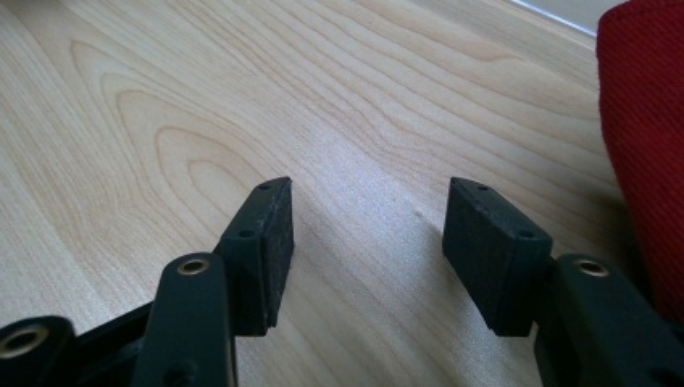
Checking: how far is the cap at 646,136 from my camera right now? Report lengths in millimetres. 78 millimetres.
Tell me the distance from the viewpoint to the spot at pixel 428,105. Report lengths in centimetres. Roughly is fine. 14 centimetres.
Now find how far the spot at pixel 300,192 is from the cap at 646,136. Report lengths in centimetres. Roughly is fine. 9 centimetres.
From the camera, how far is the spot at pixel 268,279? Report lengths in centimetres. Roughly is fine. 7 centimetres.
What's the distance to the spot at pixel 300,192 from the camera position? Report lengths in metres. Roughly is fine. 0.12 metres.
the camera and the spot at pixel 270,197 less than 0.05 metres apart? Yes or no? No.
